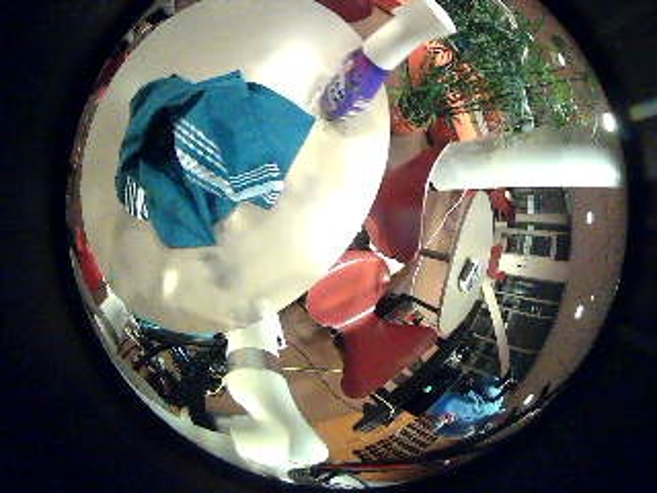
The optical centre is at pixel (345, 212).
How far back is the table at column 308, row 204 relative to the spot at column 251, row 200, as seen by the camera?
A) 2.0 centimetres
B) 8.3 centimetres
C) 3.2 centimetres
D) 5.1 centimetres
D
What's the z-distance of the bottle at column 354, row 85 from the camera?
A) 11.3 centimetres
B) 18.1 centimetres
B
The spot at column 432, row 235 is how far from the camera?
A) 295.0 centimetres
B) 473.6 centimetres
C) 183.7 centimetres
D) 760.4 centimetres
C
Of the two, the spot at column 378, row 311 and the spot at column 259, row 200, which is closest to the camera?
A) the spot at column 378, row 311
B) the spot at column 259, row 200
B
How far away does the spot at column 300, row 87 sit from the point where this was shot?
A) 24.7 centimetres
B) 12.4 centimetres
A
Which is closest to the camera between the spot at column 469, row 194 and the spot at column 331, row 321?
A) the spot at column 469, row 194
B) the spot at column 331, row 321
B
